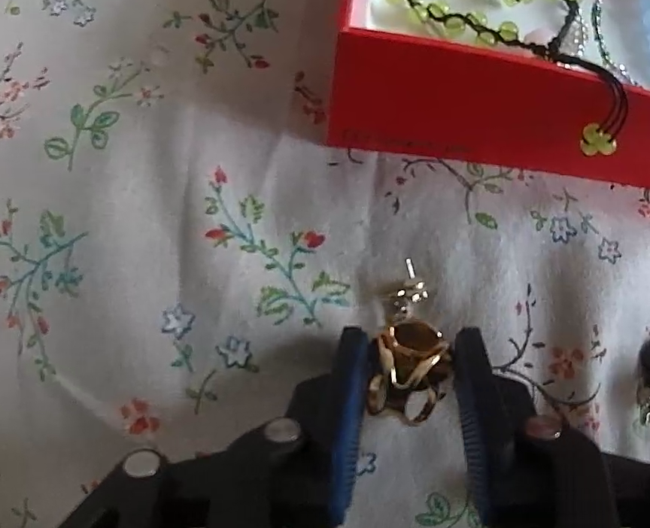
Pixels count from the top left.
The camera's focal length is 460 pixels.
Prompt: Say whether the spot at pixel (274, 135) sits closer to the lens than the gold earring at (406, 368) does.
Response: Nope.

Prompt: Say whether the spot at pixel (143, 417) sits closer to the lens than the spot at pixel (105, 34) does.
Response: Yep.

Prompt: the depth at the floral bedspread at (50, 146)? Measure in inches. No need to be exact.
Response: 5 inches.

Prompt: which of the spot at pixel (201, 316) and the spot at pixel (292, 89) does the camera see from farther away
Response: The spot at pixel (292, 89).

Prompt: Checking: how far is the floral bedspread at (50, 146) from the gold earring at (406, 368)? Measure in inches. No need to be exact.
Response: 5 inches.

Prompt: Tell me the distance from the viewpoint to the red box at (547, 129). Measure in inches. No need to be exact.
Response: 5 inches.

